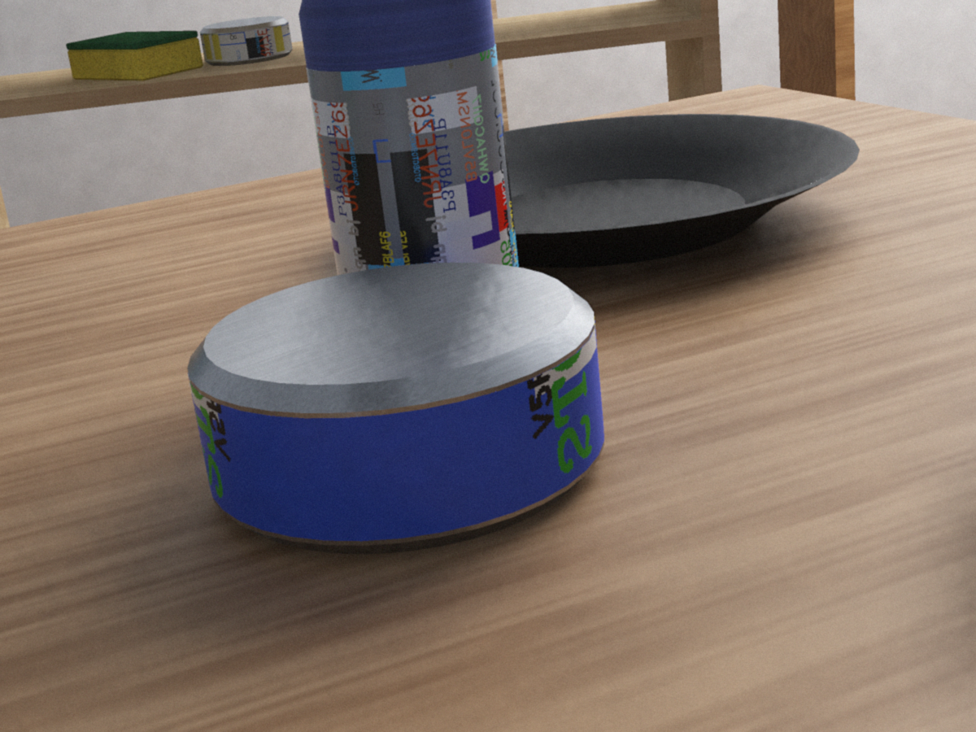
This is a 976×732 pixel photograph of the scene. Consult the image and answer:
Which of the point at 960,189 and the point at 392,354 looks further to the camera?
the point at 960,189

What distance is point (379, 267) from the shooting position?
34.5 cm

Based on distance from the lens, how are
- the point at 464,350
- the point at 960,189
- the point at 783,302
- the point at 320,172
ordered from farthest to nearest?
the point at 320,172
the point at 960,189
the point at 783,302
the point at 464,350

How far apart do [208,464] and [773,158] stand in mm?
278

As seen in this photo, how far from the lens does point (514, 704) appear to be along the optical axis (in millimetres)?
212

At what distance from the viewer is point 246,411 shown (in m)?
0.26

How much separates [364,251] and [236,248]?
16.6 centimetres

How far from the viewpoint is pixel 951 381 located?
12.32 inches

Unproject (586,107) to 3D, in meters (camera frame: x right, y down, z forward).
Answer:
(0.209, -0.545, 2.915)

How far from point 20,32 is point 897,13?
180.7 centimetres

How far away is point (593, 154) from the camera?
1.748 feet

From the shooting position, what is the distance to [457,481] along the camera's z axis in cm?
25.6

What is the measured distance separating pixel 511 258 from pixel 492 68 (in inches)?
1.92

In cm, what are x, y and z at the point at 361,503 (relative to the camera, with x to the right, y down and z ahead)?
(-2.3, 2.5, 25.6)

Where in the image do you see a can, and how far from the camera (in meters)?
(398, 406), 0.249 meters

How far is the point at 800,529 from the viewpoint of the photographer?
0.837 ft

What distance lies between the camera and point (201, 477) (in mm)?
307

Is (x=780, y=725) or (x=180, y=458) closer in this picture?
(x=780, y=725)
